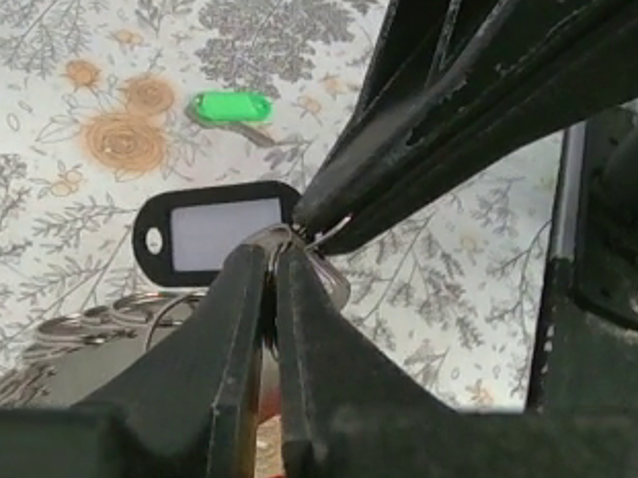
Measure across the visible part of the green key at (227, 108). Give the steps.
Actual span: about 4.5 cm
Endpoints: (193, 108), (269, 108)
Apparent span = 269 - 193 = 76 px
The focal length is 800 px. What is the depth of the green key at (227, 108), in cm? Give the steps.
Depth = focal length * actual span / apparent span = 800 * 4.5 / 76 = 47.4 cm
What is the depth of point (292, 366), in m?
0.090
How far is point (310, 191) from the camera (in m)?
0.158
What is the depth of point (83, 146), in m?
0.406
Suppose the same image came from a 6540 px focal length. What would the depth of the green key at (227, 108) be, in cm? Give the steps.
Depth = focal length * actual span / apparent span = 6540 * 4.5 / 76 = 387.2 cm
